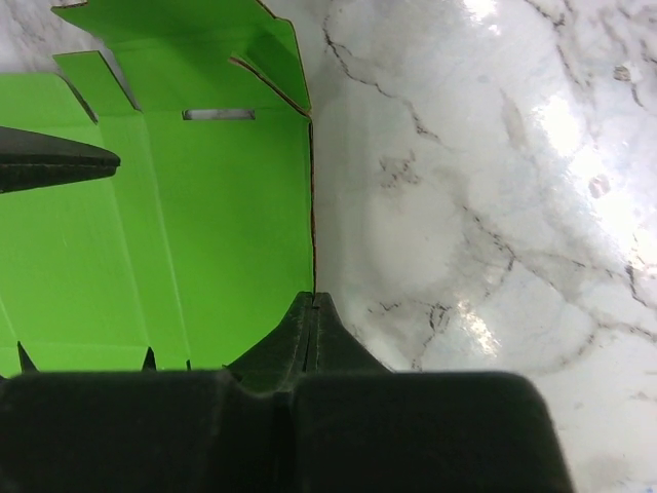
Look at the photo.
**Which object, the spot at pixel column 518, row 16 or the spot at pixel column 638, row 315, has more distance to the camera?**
spot at pixel column 638, row 315

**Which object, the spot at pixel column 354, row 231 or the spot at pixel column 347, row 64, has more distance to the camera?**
spot at pixel column 354, row 231

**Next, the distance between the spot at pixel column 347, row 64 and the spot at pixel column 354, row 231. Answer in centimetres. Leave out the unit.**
6.2

